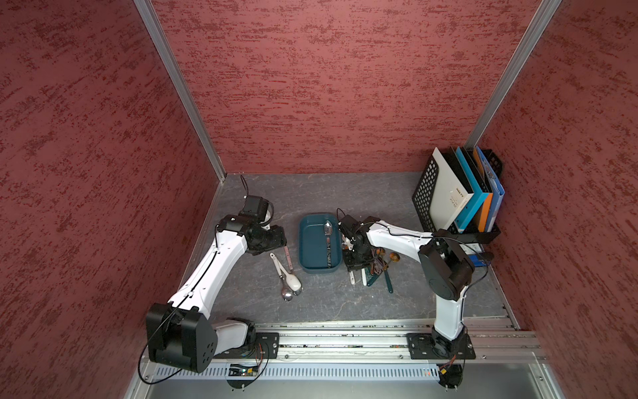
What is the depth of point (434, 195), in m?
0.95
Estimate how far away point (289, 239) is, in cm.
99.3
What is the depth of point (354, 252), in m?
0.79
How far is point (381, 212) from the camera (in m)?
1.10
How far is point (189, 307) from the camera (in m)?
0.41
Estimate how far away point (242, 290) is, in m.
0.87
